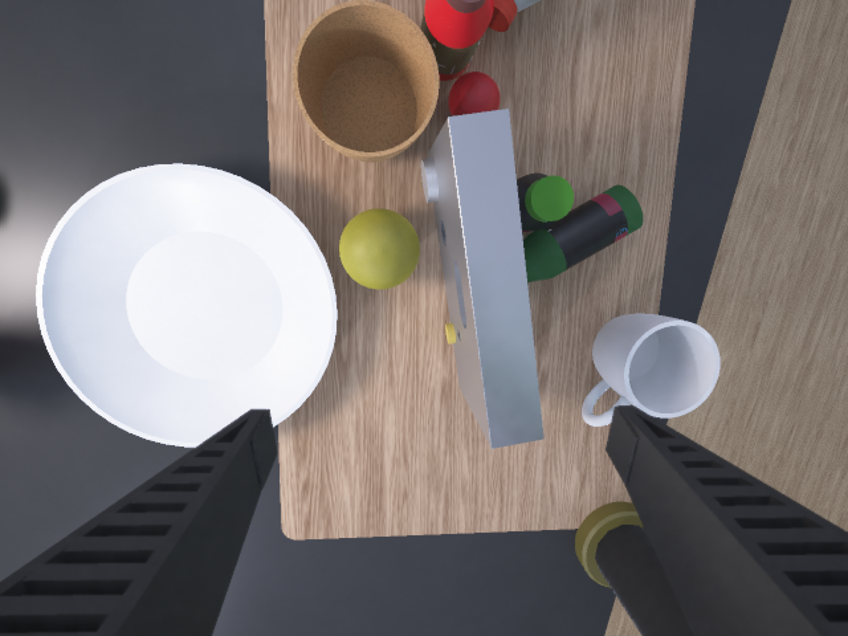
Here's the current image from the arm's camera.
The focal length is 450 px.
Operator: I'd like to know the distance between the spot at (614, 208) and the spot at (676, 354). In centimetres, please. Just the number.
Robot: 15.8
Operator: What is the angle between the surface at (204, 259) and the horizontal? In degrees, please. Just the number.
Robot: 0
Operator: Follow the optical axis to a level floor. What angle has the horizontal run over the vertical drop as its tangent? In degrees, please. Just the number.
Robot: 11
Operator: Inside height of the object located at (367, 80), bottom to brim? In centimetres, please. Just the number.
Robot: 6.9
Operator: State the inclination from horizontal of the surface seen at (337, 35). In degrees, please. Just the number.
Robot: 84
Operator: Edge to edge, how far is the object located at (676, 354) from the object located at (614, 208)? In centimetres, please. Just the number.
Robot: 6.8
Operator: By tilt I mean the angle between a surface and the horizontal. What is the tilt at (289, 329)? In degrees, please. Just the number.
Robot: 28
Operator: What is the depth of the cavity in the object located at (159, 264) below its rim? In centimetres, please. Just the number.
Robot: 3.0
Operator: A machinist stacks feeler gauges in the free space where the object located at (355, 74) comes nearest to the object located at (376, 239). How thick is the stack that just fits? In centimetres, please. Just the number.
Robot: 3.7
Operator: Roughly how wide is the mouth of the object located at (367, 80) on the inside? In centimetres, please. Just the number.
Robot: 9.6
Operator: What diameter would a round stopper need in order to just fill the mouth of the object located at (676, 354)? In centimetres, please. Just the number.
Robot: 7.7
